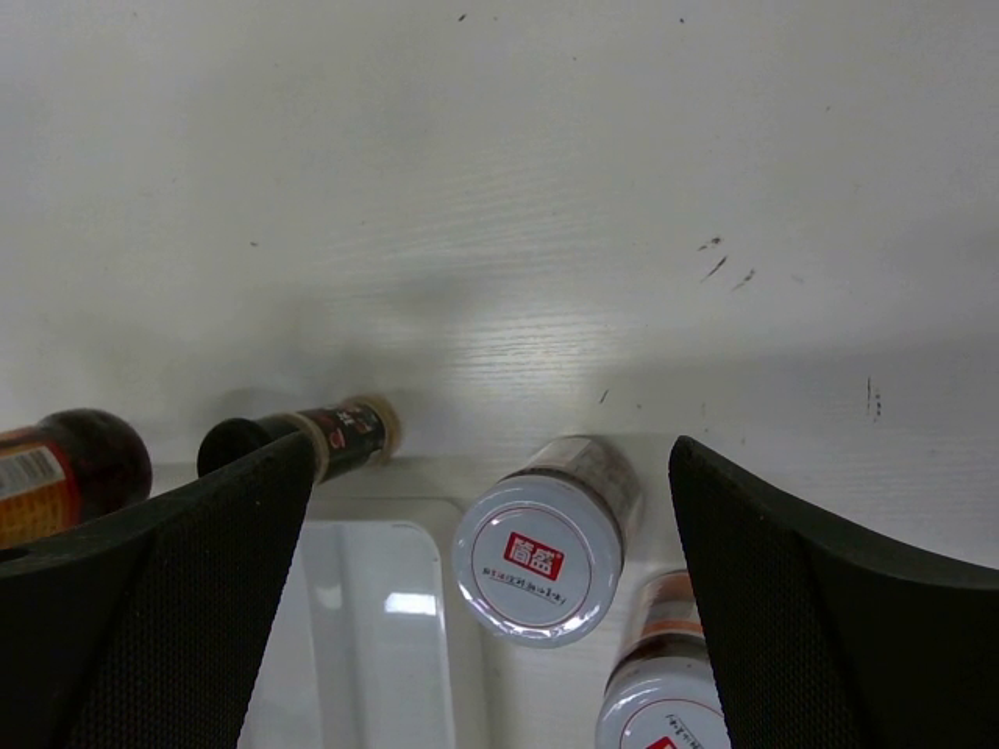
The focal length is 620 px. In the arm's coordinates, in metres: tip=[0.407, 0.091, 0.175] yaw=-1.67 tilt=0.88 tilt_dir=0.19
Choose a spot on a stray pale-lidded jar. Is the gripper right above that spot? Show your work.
Stray pale-lidded jar: at (542, 539)
Where the gripper would land: (608, 398)
Error right in the image: about -0.006 m
Error up in the image: about -0.042 m
Image right, in the arm's axes = (cos(yaw), sin(yaw)) = (cos(-1.67), sin(-1.67)) = (-0.099, -0.995)
Image up, in the arm's axes = (-sin(yaw), cos(yaw)) = (0.995, -0.099)
Move = error right * image right + error up * image up = -0.006 * (-0.099, -0.995) + (-0.042) * (0.995, -0.099) = (-0.041, 0.010) m
Target = tip + move = (0.407, 0.091) + (-0.041, 0.010) = (0.366, 0.101) m
Length of the move = sqrt((-0.041)^2 + 0.010^2) = 0.042 m
Lined up (within 0.02 m)? 0.042 >= 0.02, so no
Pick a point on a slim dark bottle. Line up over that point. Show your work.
Slim dark bottle: at (351, 433)
Where the gripper would land: (608, 398)
Error right in the image: about -0.115 m
Error up in the image: about -0.016 m
Image right, in the arm's axes = (cos(yaw), sin(yaw)) = (cos(-1.67), sin(-1.67)) = (-0.099, -0.995)
Image up, in the arm's axes = (-sin(yaw), cos(yaw)) = (0.995, -0.099)
Move = error right * image right + error up * image up = -0.115 * (-0.099, -0.995) + (-0.016) * (0.995, -0.099) = (-0.005, 0.116) m
Target = tip + move = (0.407, 0.091) + (-0.005, 0.116) = (0.402, 0.207) m
Length of the move = sqrt((-0.005)^2 + 0.116^2) = 0.116 m
Lined up to begin with (within 0.02 m)? 0.116 >= 0.02, so no
